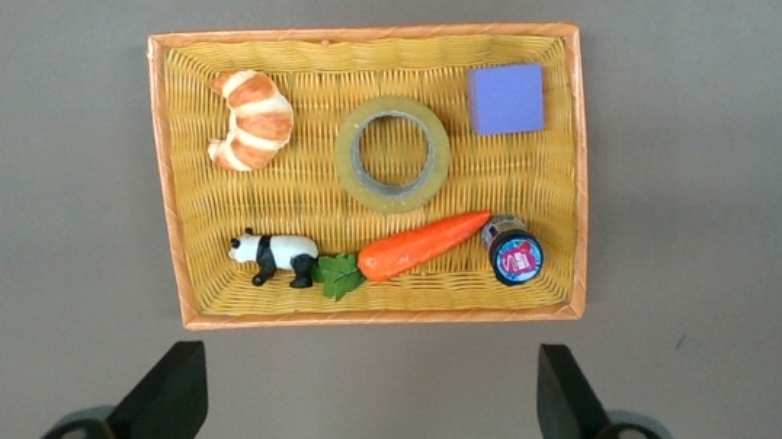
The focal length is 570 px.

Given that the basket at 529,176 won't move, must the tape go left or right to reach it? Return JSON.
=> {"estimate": "right"}
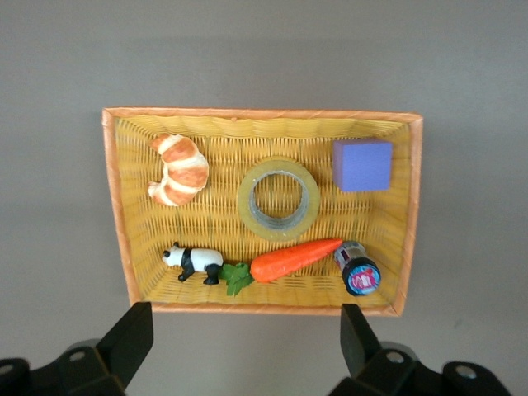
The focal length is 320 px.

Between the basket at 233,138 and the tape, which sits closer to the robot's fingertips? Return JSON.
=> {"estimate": "tape"}
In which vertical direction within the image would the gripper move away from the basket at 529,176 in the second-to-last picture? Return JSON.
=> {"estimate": "down"}
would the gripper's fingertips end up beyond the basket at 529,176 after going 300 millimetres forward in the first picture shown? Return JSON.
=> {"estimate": false}
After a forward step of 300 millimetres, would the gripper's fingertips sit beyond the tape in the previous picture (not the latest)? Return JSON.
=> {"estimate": false}
